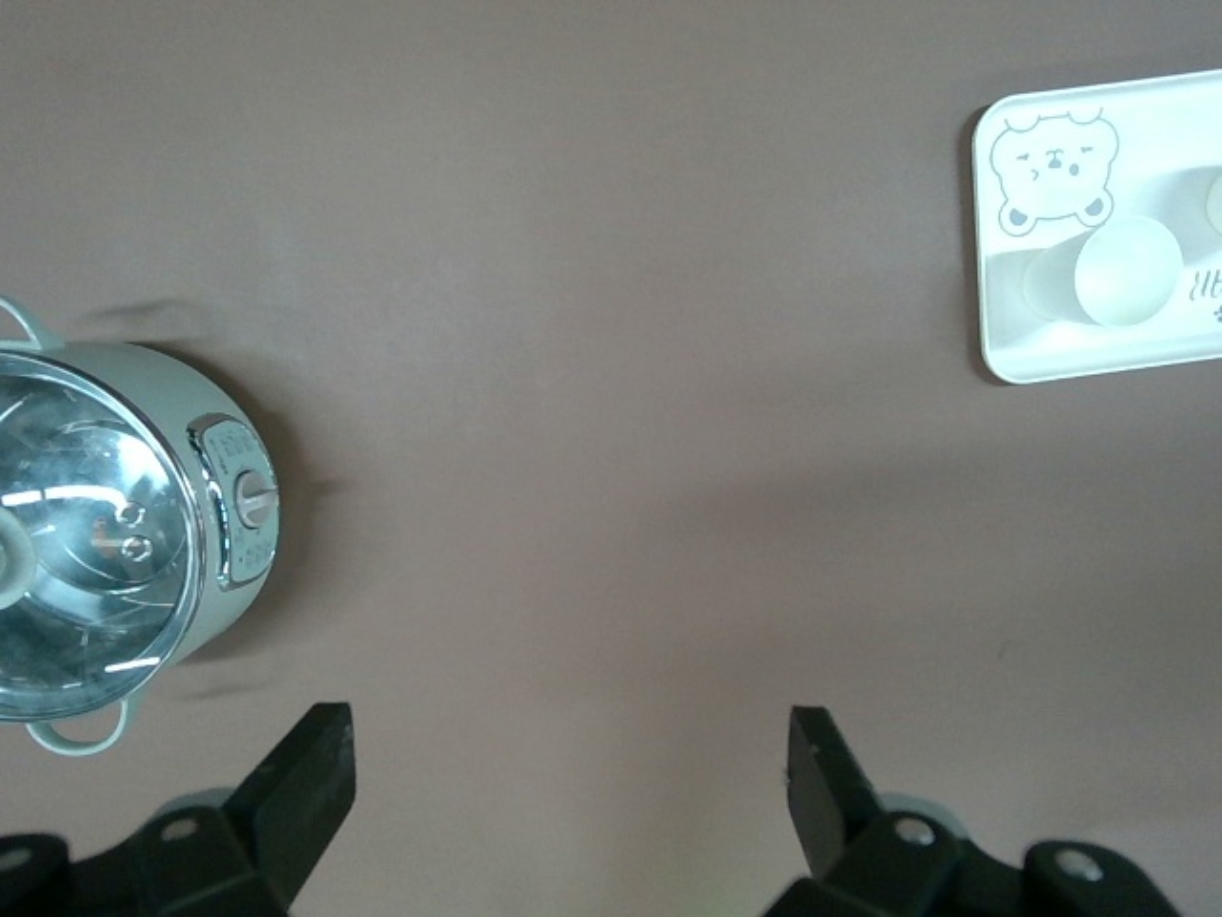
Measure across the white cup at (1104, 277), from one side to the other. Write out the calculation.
Actual size ≈ 7.3 cm
Opposite edges: (1084, 234), (1126, 326)
Size in pixels = √((1126 - 1084)² + (326 - 234)²) = 101 px
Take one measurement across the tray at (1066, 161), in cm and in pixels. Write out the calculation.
Actual size ≈ 22.1 cm
Opposite edges: (1095, 86), (1109, 371)
Size in pixels = √((1109 - 1095)² + (371 - 86)²) = 285 px
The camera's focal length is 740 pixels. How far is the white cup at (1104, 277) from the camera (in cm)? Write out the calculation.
Distance = focal length · actual size / size in pixels = 740 · 7.3 / 101 = 53.5 cm
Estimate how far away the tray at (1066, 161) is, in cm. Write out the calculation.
Distance = focal length · actual size / size in pixels = 740 · 22.1 / 285 = 57.4 cm
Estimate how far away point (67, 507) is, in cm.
52.9
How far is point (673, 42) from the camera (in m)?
0.56
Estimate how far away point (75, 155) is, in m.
0.55
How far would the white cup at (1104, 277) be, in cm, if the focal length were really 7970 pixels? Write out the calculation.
Distance = focal length · actual size / size in pixels = 7970 · 7.3 / 101 = 576.0 cm
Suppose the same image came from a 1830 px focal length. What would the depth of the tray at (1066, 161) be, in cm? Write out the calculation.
Distance = focal length · actual size / size in pixels = 1830 · 22.1 / 285 = 141.9 cm
